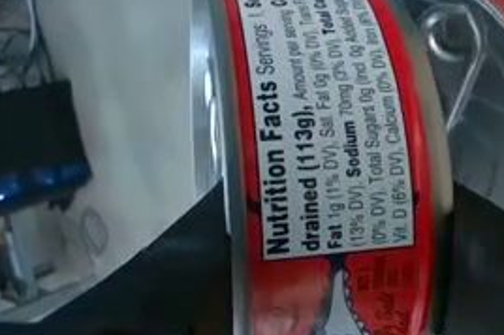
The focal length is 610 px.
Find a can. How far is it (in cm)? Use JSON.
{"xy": [315, 91], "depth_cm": 8.7}
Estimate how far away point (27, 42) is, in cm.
261.7
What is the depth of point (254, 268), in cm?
8.1
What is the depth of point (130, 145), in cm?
218.2
